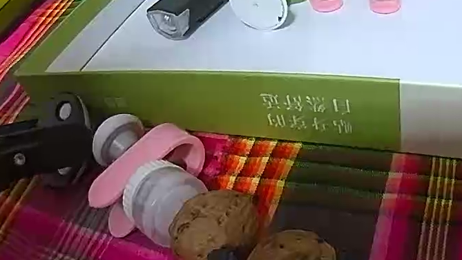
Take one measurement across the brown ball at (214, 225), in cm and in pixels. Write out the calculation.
Actual span ≈ 2.9 cm
Opposite edges: (173, 249), (253, 203)
Apparent span = √((253 − 173)² + (249 − 203)²) = 92 px
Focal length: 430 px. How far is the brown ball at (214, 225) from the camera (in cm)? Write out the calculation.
Depth = focal length × actual span / apparent span = 430 × 2.9 / 92 = 13.6 cm
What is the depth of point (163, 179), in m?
0.14
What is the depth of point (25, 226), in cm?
17.5
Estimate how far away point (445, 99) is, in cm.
12.7
